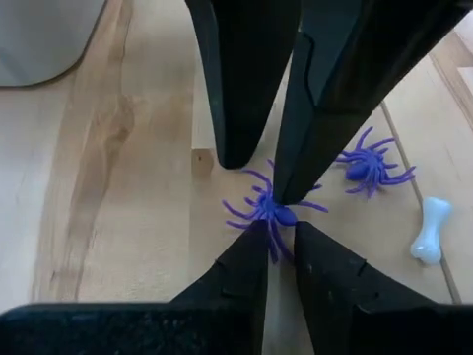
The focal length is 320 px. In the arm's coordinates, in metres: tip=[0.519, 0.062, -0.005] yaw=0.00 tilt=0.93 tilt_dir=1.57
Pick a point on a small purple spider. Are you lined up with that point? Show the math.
Small purple spider: pixel (267, 209)
Going straight down, the gripper lands at: (281, 238)
Error right in the image ≈ -0.005 m
Error up in the image ≈ 0.010 m
Image right, in the arm's axes = (cos(yaw), sin(yaw)) = (cos(0.00), sin(0.00)) = (1.000, 0.000)
Image up, in the arm's axes = (-sin(yaw), cos(yaw)) = (0.000, 1.000)
Move = error right · image right + error up · image up = -0.005 · (1.000, 0.000) + 0.010 · (0.000, 1.000) = (-0.005, 0.010) m
New position = tip + move = (0.519, 0.062) + (-0.005, 0.010) = (0.514, 0.072) m
Length of the move = √((-0.005)² + 0.010²) = 0.011 m
Lined up (within 0.02 m)? 0.011 < 0.02, so yes
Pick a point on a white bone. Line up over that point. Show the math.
White bone: pixel (431, 229)
Going straight down, the gripper lands at: (281, 238)
Error right in the image ≈ 0.052 m
Error up in the image ≈ 0.002 m
Image right, in the arm's axes = (cos(yaw), sin(yaw)) = (cos(0.00), sin(0.00)) = (1.000, 0.000)
Image up, in the arm's axes = (-sin(yaw), cos(yaw)) = (0.000, 1.000)
Move = error right · image right + error up · image up = 0.052 · (1.000, 0.000) + 0.002 · (0.000, 1.000) = (0.052, 0.002) m
New position = tip + move = (0.519, 0.062) + (0.052, 0.002) = (0.571, 0.064) m
Length of the move = √(0.052² + 0.002²) = 0.052 m
Lined up before the move (within 0.02 m)? 0.052 ≥ 0.02, so no
